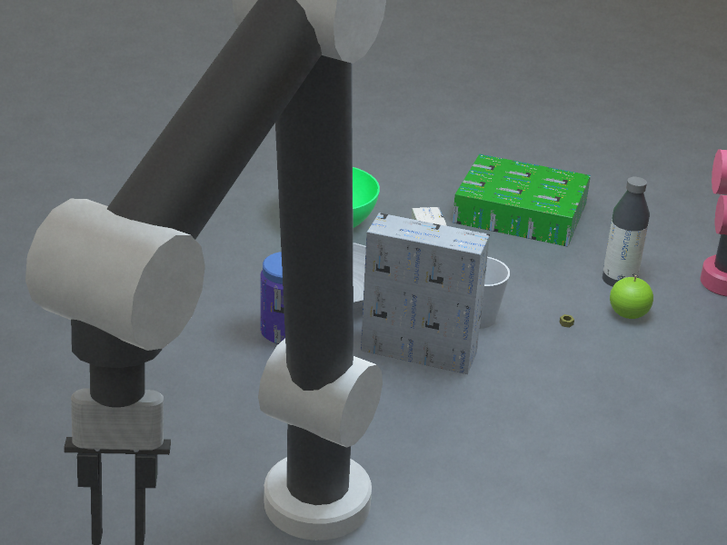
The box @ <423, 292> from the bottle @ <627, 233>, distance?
roughly 40 centimetres
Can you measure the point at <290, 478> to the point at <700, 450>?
roughly 57 centimetres
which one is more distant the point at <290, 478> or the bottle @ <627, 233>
the bottle @ <627, 233>
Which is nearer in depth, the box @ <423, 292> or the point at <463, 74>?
the box @ <423, 292>
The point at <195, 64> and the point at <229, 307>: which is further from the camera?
the point at <195, 64>
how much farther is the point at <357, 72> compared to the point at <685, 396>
roughly 91 centimetres
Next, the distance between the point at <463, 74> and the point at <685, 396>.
roughly 113 centimetres
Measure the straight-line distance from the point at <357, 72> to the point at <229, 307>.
roughly 93 centimetres
